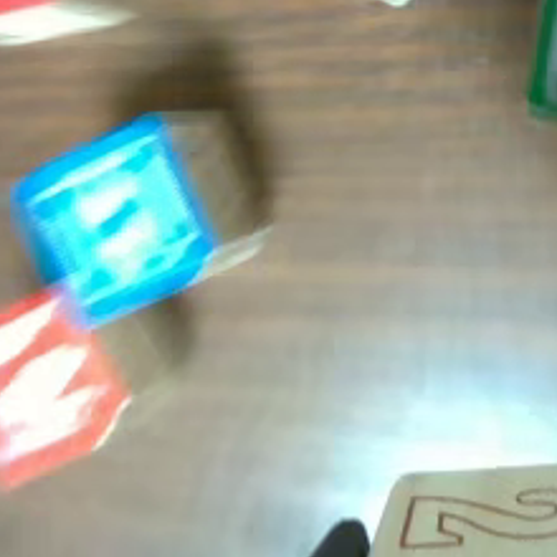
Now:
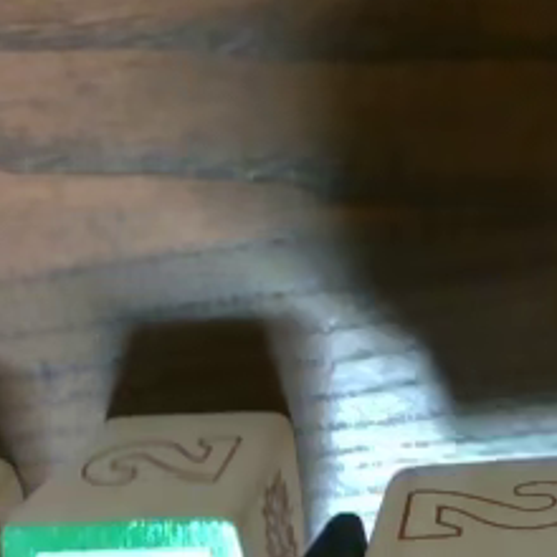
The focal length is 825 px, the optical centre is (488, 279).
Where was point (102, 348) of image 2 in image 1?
out of view
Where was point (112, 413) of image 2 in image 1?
out of view
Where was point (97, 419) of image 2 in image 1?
out of view
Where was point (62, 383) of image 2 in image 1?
out of view
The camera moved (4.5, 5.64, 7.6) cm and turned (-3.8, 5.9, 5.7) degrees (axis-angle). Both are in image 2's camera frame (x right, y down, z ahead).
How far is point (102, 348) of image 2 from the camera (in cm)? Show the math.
Match in image 1: out of view, so can't triangulate
Depth ≈ 12.6 cm
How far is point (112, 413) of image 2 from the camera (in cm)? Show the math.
Match in image 1: out of view, so can't triangulate
Depth ≈ 12.9 cm
